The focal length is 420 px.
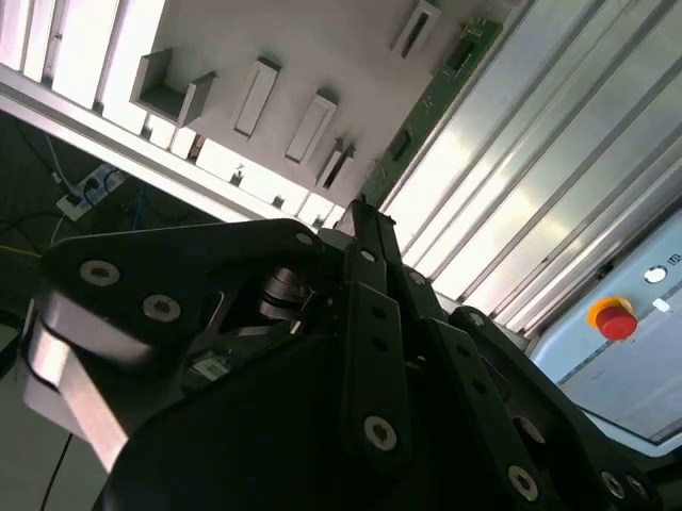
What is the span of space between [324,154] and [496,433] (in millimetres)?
285

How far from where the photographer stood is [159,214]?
129.7 centimetres

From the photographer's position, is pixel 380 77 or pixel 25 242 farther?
pixel 25 242

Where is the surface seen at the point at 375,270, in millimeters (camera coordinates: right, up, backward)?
(10, -5, -122)

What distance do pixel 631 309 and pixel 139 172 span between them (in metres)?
0.441

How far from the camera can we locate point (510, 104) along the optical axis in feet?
1.038

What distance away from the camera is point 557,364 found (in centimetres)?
40.7

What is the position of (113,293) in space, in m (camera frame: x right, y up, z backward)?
(-0.038, -0.007, -0.071)

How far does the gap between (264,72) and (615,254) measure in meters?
0.336

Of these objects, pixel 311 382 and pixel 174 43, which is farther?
pixel 174 43

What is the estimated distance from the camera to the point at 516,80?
0.307 m

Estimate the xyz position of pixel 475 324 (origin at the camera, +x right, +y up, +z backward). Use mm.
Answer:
(40, -21, -123)

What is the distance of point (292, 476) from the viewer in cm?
6.0

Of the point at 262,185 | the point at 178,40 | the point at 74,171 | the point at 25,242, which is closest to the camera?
the point at 178,40

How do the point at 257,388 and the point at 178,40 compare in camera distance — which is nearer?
the point at 257,388

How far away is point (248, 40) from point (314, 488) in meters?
0.303

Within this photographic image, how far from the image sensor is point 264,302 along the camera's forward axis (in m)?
0.112

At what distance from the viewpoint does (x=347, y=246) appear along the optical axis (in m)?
0.132

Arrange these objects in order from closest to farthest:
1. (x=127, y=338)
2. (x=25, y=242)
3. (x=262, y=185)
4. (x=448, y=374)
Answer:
(x=127, y=338) → (x=448, y=374) → (x=262, y=185) → (x=25, y=242)

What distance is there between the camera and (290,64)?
0.301 meters

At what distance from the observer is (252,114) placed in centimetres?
31.3

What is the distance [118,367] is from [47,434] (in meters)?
1.661

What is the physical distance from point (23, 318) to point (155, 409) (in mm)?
1888
